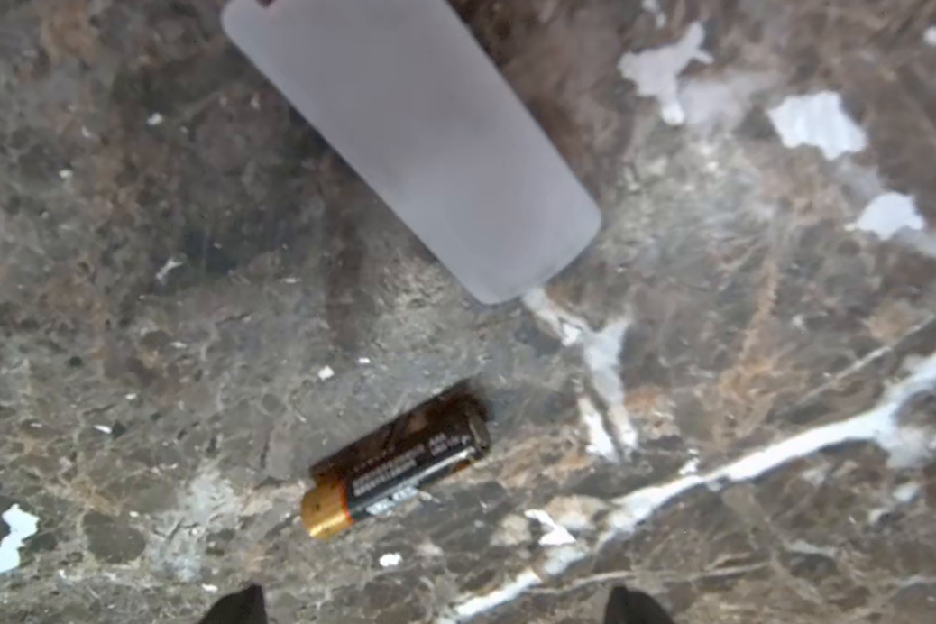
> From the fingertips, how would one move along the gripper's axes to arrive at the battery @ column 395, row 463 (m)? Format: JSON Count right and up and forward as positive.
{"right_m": -0.006, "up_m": 0.001, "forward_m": 0.029}
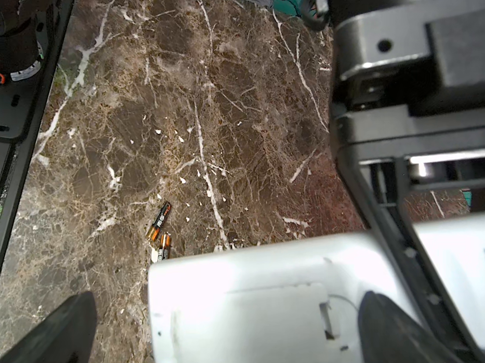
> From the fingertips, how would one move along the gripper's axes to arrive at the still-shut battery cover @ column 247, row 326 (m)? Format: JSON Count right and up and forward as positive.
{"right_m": 0.009, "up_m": -0.016, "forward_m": 0.006}
